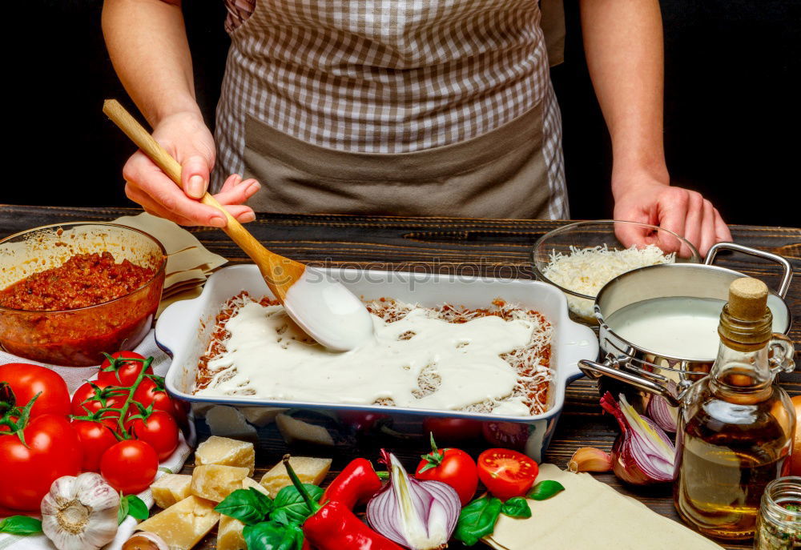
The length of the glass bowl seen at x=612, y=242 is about 0.142m.
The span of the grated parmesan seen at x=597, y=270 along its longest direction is 0.115m.
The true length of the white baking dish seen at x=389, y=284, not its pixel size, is 0.369m.
